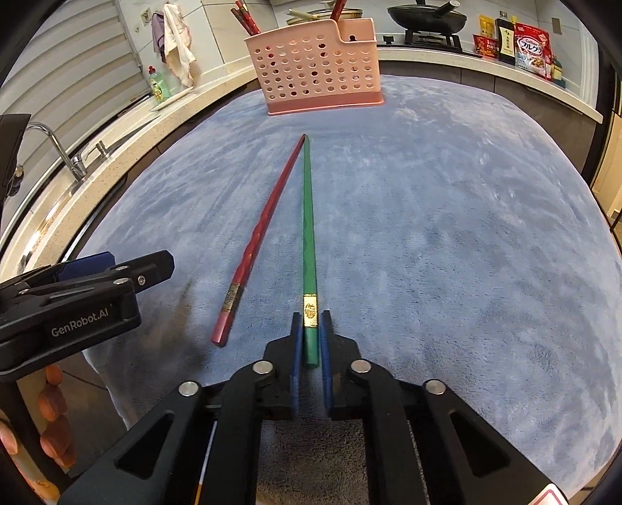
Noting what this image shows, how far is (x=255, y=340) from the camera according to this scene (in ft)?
0.411

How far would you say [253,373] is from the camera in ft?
0.242

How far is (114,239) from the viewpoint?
0.748ft

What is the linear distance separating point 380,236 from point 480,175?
124 mm

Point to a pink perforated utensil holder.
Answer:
(317, 75)

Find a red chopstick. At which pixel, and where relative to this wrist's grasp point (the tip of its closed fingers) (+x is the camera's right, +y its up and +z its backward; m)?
[261,237], offset (-0.037, 0.053, -0.038)

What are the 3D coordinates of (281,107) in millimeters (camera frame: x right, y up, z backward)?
(-49, 242, -323)

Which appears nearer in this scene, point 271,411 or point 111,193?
point 271,411

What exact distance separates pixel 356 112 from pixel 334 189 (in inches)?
7.24

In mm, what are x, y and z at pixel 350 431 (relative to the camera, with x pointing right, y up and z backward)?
(17, -77, -89)

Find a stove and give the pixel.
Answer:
[433,40]

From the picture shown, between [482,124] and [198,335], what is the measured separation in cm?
39.3

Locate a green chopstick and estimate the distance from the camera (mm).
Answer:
[308, 241], 158 mm

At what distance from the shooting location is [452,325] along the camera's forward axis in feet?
0.355

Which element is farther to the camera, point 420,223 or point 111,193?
point 111,193

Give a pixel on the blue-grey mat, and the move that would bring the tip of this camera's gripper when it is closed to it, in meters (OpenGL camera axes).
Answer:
[427, 233], offset (0.074, 0.055, -0.016)

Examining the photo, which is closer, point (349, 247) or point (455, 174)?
point (349, 247)

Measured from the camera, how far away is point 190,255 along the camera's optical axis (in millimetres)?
176

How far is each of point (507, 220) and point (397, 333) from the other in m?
0.126

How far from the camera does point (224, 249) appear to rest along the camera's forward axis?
0.172 m

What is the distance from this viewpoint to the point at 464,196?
157 millimetres

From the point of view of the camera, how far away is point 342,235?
0.518 feet
